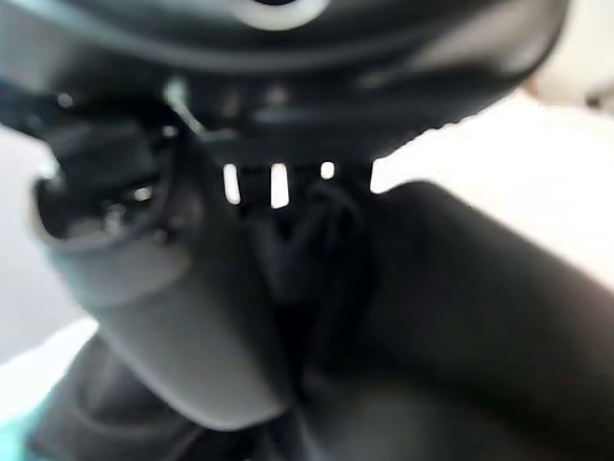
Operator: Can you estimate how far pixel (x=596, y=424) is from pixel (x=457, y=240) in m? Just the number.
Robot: 0.048
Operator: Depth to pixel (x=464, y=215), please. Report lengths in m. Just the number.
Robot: 0.094
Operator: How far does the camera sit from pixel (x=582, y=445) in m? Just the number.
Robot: 0.063
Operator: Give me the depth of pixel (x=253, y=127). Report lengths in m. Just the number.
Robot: 0.061
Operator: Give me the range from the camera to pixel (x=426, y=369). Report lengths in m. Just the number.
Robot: 0.076
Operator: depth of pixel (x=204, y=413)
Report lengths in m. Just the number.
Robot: 0.084
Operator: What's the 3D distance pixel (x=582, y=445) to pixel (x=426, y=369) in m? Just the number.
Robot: 0.031
